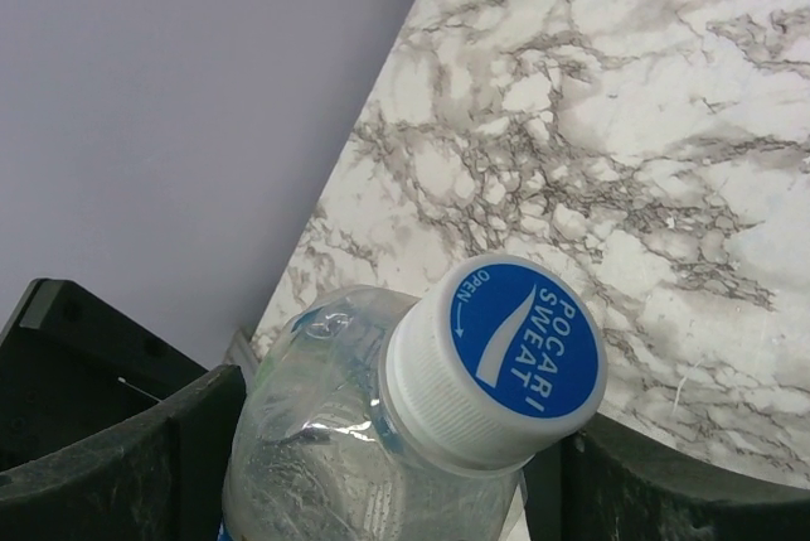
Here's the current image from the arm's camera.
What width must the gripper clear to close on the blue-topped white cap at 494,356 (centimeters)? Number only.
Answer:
4
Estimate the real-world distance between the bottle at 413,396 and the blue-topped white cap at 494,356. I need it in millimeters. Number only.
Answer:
15
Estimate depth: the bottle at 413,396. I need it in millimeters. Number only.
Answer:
92
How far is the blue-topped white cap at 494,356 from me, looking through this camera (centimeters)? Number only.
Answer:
9
